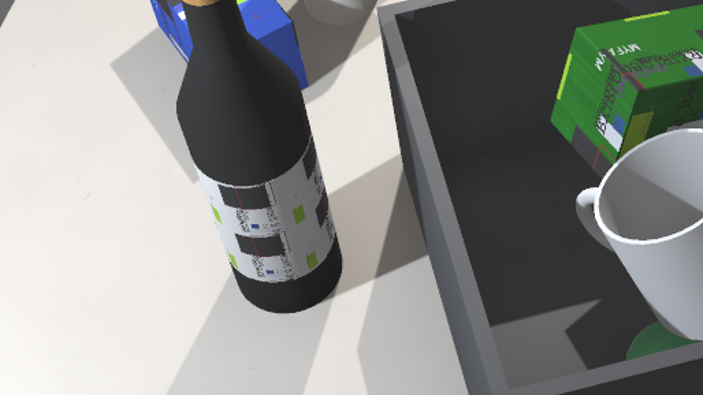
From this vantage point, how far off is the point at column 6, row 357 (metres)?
Approximately 1.025 metres
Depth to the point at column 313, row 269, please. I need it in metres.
Approximately 0.986 metres
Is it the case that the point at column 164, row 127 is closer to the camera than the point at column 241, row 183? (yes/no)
No
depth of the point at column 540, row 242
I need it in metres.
Approximately 1.019 metres
